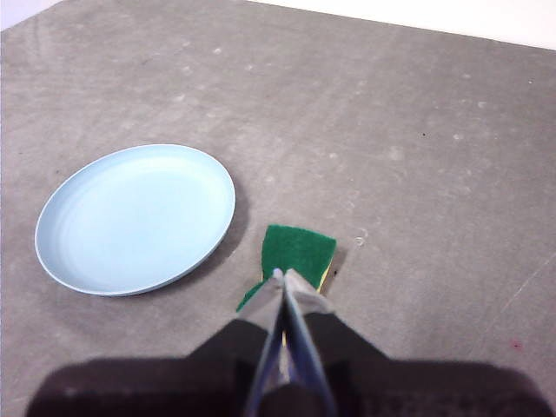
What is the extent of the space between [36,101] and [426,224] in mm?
580

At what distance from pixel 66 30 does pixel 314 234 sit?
69.2 cm

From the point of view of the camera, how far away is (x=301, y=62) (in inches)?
24.89

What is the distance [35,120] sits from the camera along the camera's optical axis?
55.9 cm

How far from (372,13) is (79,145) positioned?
1.789ft

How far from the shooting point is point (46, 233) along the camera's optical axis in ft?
1.331

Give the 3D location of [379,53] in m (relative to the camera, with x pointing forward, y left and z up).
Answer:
(0.641, -0.154, 0.251)

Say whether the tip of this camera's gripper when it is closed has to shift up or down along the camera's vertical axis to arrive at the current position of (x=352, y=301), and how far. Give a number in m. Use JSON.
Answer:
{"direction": "down", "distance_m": 0.059}

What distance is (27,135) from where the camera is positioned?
0.536 m

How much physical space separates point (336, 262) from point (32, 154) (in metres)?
0.417

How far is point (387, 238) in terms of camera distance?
39.9cm

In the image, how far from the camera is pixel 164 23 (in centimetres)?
75.1

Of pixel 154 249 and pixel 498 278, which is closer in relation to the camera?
pixel 498 278

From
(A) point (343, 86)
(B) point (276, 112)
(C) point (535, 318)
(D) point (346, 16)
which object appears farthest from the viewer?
(D) point (346, 16)

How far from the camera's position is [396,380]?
5.5 centimetres

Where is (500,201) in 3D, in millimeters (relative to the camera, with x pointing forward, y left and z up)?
(422, -232, 6)

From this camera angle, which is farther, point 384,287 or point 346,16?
point 346,16

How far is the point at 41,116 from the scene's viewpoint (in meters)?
0.565

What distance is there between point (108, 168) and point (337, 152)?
0.902 feet

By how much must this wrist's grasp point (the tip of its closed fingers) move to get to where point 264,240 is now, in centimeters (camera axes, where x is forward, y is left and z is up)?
(23.6, 1.9, -0.5)

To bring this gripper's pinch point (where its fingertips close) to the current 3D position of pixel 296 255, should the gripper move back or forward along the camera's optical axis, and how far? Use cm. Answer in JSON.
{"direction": "forward", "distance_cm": 21.3}

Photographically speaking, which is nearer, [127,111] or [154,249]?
[154,249]

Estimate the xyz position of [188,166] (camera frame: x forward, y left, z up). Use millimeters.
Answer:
(463, 114, 49)

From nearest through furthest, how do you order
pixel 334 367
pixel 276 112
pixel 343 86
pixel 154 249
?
pixel 334 367 → pixel 154 249 → pixel 276 112 → pixel 343 86

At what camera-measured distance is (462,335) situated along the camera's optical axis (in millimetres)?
329

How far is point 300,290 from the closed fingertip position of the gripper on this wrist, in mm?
20

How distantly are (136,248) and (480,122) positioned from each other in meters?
0.447
